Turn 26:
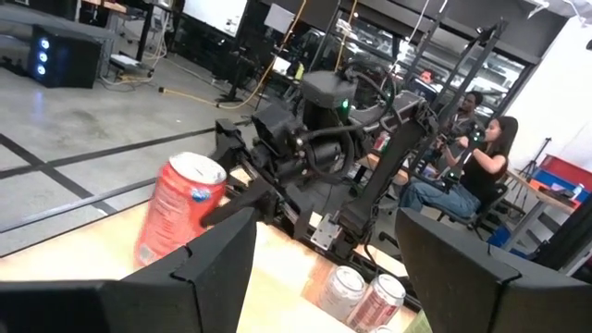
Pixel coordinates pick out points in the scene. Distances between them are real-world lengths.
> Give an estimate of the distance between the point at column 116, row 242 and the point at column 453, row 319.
I'd say 34.7 cm.
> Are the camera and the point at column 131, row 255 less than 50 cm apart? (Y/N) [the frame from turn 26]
Y
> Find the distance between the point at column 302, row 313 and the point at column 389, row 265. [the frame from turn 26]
Around 55.6 cm, point to point.
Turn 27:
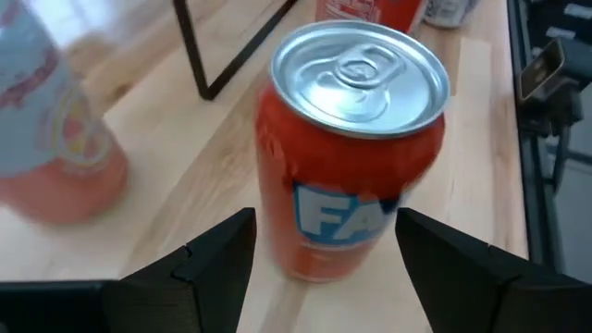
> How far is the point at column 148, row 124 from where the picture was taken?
The camera is 21.7 cm from the point at column 148, row 124.
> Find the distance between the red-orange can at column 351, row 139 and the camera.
8.5 cm.
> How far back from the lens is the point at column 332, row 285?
Maybe 16.3 cm.
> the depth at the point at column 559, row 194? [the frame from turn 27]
Depth: 21.3 cm.
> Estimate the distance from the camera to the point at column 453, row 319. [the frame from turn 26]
Somewhere near 7.4 cm.
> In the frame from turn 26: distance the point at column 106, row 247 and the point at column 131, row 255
My estimate is 2.6 cm.
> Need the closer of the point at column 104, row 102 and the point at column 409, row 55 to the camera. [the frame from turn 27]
Looks like the point at column 409, row 55.
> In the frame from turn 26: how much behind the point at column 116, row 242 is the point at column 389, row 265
The point at column 389, row 265 is 52.1 cm farther back.
